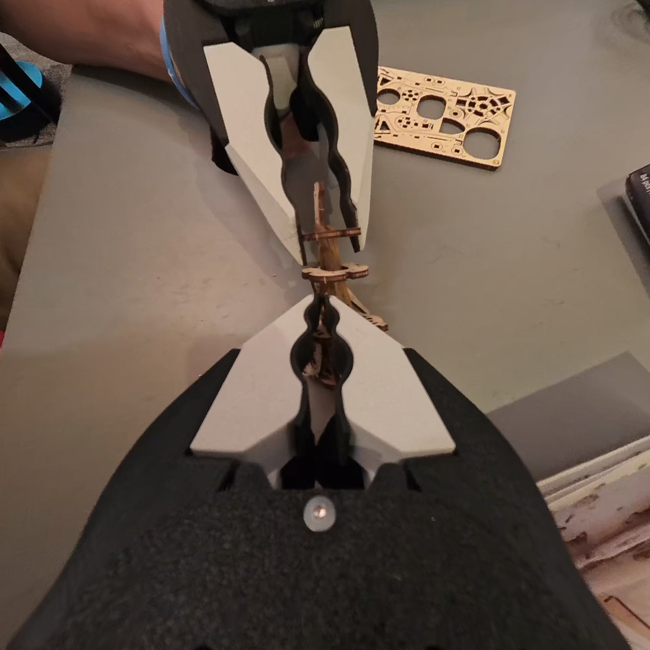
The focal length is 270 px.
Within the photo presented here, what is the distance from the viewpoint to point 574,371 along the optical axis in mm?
176

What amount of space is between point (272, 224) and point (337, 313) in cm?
6.3

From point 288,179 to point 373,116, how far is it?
0.107 m

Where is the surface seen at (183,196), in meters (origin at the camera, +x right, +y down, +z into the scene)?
(-0.118, -0.107, 0.228)

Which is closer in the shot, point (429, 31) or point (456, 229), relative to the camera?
point (456, 229)

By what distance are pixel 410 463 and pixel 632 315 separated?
0.750 feet

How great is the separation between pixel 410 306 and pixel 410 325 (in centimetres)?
1.4

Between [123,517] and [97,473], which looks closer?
[123,517]

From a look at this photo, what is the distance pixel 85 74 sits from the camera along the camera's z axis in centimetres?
27.7

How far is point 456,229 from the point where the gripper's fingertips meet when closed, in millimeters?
131

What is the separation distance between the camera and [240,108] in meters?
0.127

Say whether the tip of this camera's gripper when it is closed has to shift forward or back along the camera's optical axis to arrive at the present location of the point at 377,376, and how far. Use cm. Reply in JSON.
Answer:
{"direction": "back", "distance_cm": 6.8}

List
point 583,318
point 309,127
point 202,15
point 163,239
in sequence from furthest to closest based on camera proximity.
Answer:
point 163,239 → point 583,318 → point 309,127 → point 202,15

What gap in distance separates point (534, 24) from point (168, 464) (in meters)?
0.466

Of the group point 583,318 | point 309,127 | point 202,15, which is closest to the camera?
point 202,15

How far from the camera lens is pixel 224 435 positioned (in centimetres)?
6.7

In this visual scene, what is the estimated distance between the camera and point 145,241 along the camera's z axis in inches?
8.52

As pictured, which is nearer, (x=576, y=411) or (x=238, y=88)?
(x=238, y=88)

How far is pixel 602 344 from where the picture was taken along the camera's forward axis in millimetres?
180

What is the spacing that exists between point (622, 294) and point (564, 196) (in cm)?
8.5

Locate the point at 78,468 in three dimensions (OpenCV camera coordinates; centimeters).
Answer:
(-15.3, 8.9, 16.9)

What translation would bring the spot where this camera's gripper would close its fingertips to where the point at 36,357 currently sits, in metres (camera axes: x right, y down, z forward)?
(-0.201, 0.038, 0.039)

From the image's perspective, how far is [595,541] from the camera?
128 mm

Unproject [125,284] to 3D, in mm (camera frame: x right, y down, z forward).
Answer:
(-150, -30, 206)

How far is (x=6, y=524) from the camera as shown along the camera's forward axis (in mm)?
161

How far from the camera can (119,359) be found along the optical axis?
18.9cm

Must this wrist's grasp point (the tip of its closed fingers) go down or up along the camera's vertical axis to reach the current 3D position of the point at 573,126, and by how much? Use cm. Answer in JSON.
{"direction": "up", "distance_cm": 15.6}
